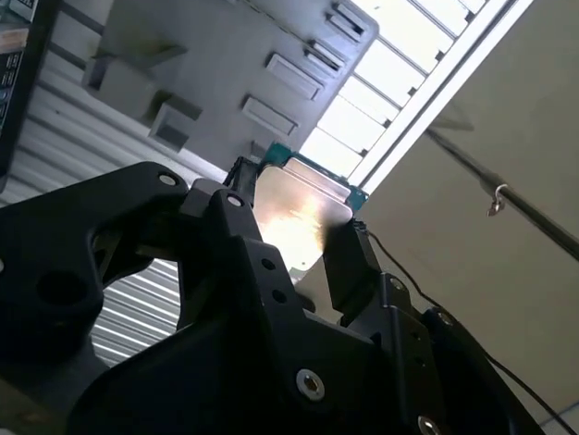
Prompt: In this picture, how far from the camera is the cpu at (301, 206)? Measure in m.
Response: roughly 0.14 metres

Prompt: Checking: how far is the point at (138, 298) from my camera right now? Measure in m.
Response: roughly 0.51 metres

Prompt: what is distance of the point at (511, 257) to the camera
Measure in m.
Response: roughly 1.52 metres

Prompt: Range to the point at (480, 285)? Measure in m.
Response: roughly 1.59 metres

